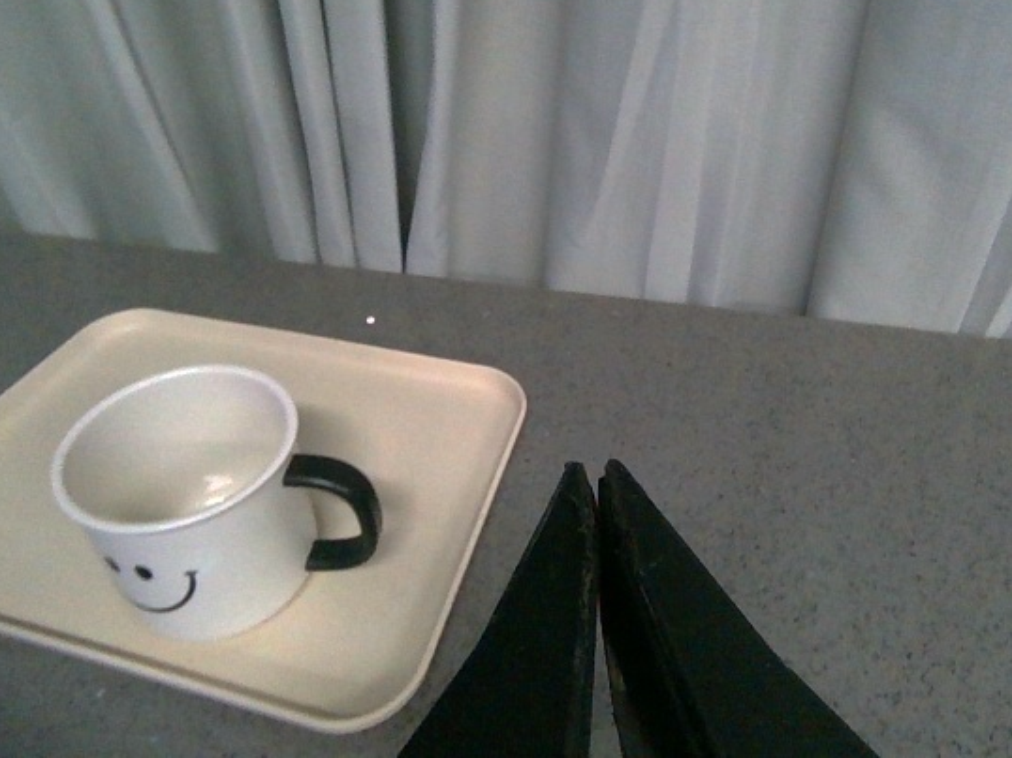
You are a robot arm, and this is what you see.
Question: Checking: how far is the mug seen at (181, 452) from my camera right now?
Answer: 36.2 centimeters

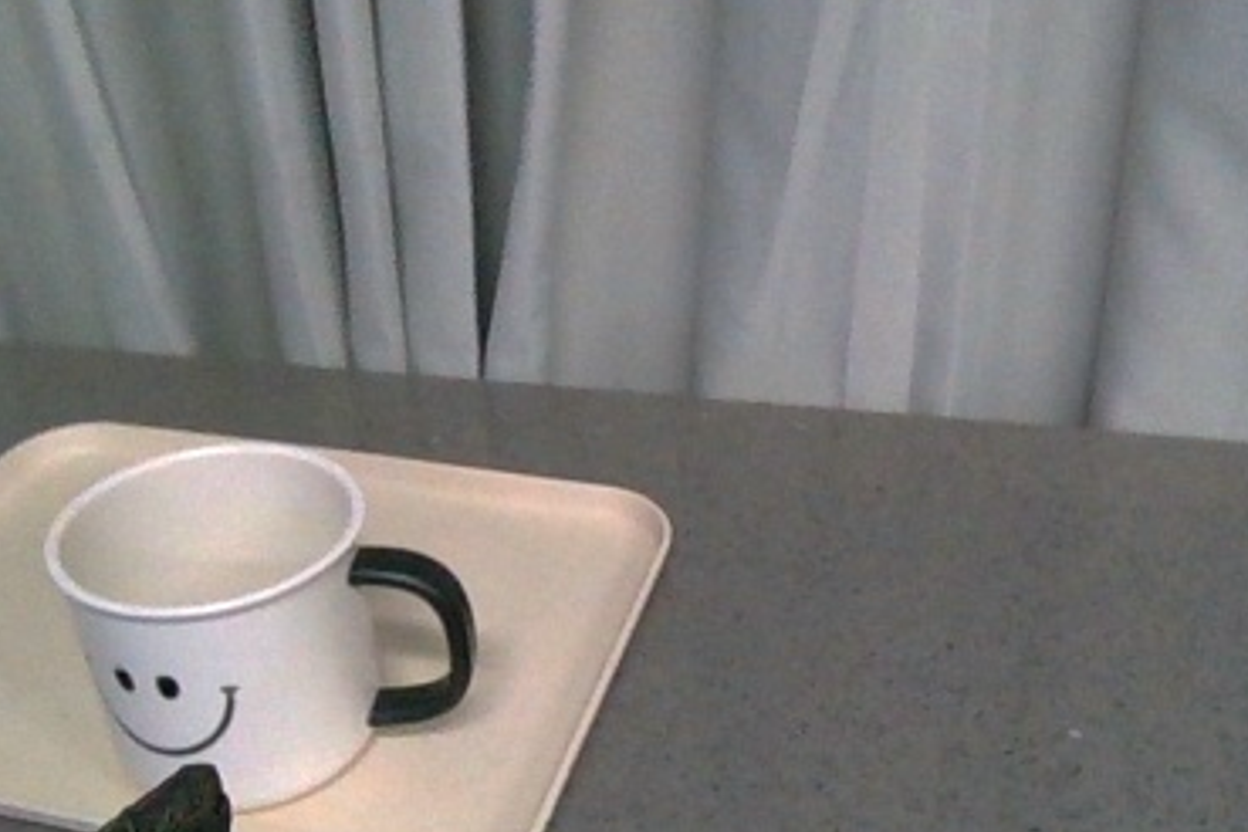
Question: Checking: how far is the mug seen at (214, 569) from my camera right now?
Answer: 47.2 centimeters

